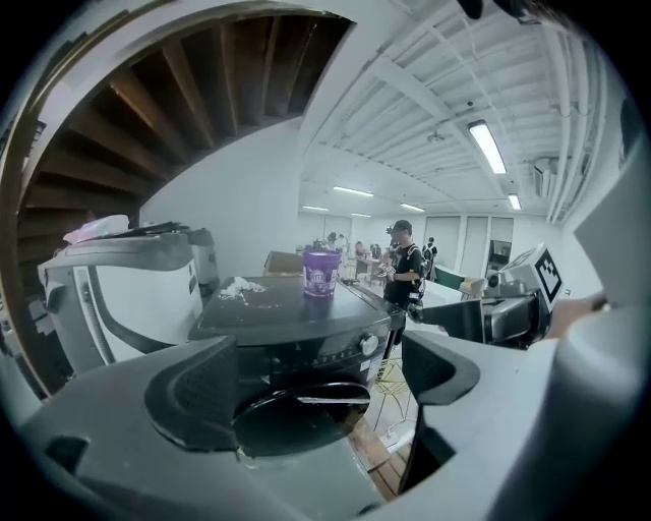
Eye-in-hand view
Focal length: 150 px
[request] I want to know how far the surface at [283, 126] is from the surface at [199, 245]. Answer in metres. Return JSON.
[reply] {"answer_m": 1.54}
[request] I want to know how far the surface at [429, 231] is from the surface at [214, 203]. Answer in metres. Return JSON.
[reply] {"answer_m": 6.38}
[request] I want to know how far the surface at [327, 303] is from the surface at [335, 161]. Answer in metres. Return JSON.
[reply] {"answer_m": 3.09}
[request] farther from camera: the surface at [280, 152] than the surface at [335, 161]? Return JSON.
[reply] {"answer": false}
[request] What's the z-distance of the surface at [214, 203] from the camera in metres? Return JSON.
[reply] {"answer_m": 1.27}
